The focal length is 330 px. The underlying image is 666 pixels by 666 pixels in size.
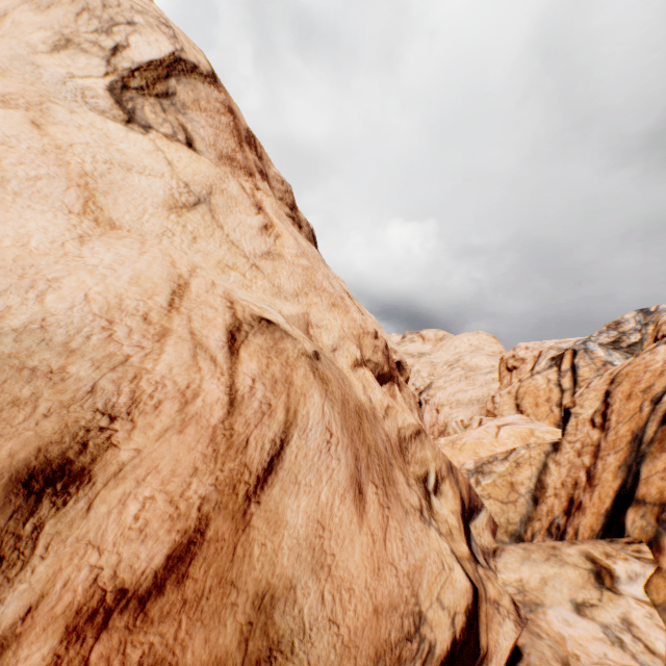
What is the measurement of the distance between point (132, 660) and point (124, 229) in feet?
14.0

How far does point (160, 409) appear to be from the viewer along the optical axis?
283cm

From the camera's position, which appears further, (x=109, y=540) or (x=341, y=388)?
(x=341, y=388)

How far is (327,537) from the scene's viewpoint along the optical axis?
11.1 feet

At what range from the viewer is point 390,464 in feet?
15.9

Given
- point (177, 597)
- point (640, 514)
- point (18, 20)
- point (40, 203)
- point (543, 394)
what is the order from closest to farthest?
point (177, 597)
point (40, 203)
point (18, 20)
point (640, 514)
point (543, 394)

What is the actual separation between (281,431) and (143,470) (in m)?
1.32

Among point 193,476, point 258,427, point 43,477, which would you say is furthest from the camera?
point 258,427

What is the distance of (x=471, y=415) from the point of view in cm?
3059

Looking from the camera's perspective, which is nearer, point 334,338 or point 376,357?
point 334,338

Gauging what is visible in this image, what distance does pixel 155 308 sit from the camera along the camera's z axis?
10.8 ft

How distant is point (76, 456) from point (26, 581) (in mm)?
701

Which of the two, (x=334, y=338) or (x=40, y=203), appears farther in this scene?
(x=334, y=338)

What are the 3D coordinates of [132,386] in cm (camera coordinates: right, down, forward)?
(-167, 45, 278)

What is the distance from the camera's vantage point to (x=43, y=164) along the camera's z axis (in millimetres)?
3822

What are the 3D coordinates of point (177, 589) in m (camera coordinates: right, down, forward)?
(-1.10, 1.82, 2.36)

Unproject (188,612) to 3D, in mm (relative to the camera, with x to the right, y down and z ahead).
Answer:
(-1020, 1978, 2357)

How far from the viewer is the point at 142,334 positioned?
307 cm

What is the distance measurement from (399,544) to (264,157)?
33.4 feet

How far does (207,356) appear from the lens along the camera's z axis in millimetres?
3322

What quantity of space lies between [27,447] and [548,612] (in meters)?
10.5

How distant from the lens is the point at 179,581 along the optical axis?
239 centimetres

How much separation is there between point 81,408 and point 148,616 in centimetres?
150
